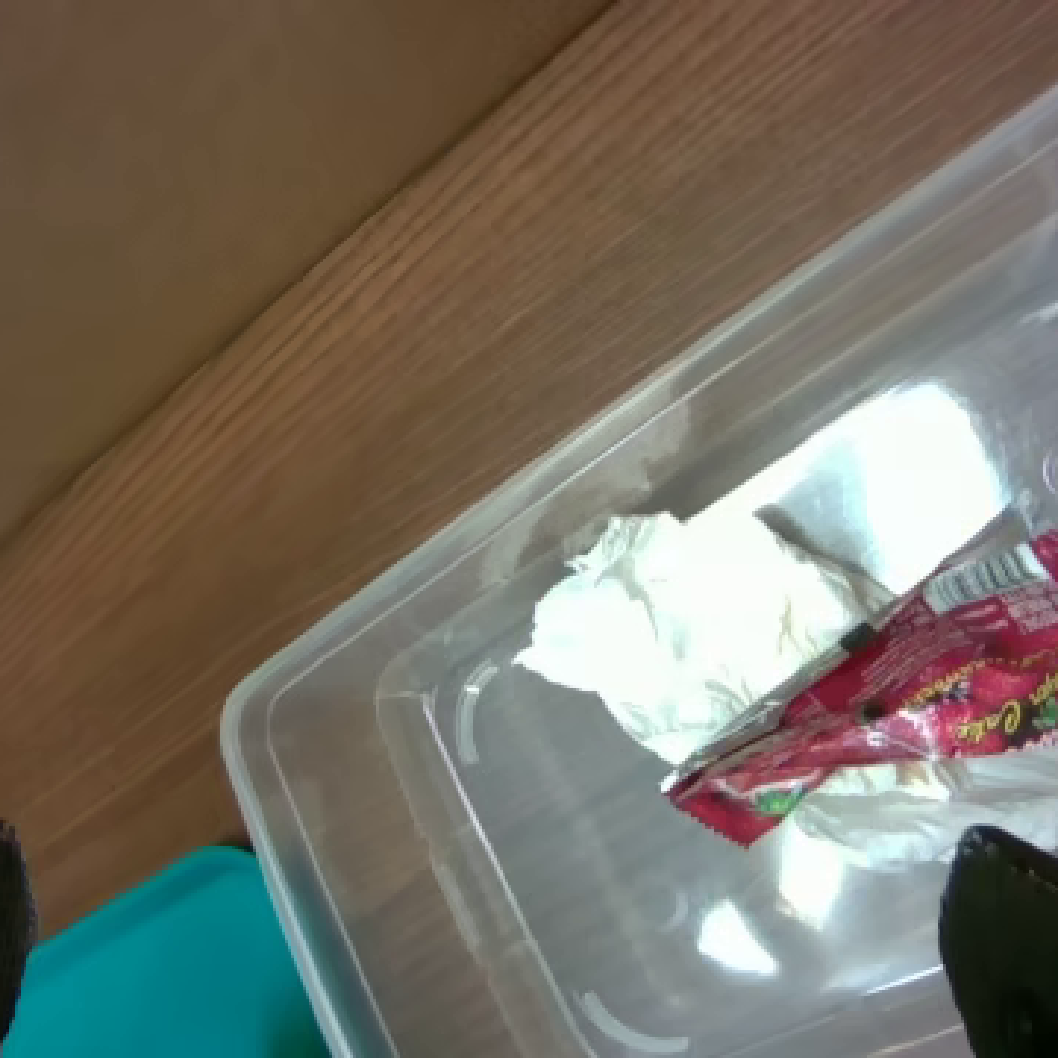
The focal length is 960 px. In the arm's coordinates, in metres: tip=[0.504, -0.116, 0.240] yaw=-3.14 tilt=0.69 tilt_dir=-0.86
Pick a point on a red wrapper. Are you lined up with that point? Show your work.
Red wrapper: pixel (1009, 662)
Where the gripper would land, going straight down: (807, 699)
Error right in the picture ≈ 0.049 m
Error up in the picture ≈ 0.012 m
Picture right, in the arm's axes = (cos(yaw), sin(yaw)) = (cos(-3.14), sin(-3.14)) = (-1.000, -0.002)
Picture up, in the arm's axes = (-sin(yaw), cos(yaw)) = (0.002, -1.000)
Move = error right × picture right + error up × picture up = 0.049 × (-1.000, -0.002) + 0.012 × (0.002, -1.000) = (-0.049, -0.012) m
Target = tip + move = (0.504, -0.116) + (-0.049, -0.012) = (0.455, -0.128) m
Distance to move = √((-0.049)² + (-0.012)²) = 0.050 m
Lined up (within 0.02 m)? 0.050 ≥ 0.02, so no
